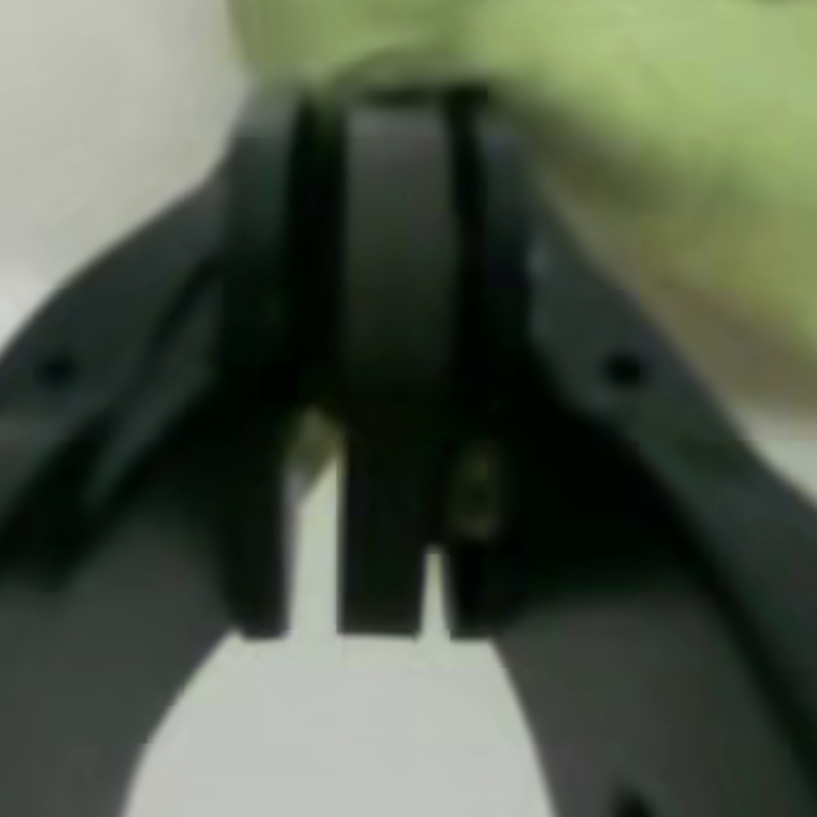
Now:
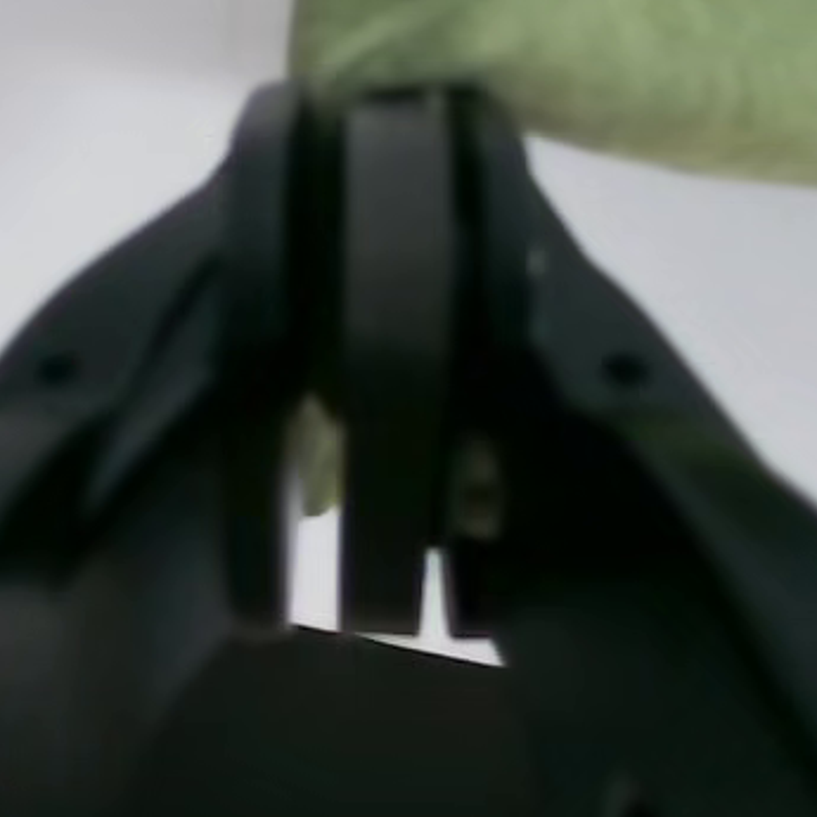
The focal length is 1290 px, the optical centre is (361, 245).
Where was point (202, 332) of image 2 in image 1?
on the gripper
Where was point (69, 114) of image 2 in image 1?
out of view
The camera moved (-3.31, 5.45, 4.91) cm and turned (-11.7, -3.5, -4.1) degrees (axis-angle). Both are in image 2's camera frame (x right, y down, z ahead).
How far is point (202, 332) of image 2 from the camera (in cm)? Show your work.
Same point in image 1: it moves with the camera, so can't triangulate
Depth: about 9.2 cm
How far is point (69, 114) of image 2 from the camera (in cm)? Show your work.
Same point in image 1: out of view, so can't triangulate
Depth: about 23.9 cm
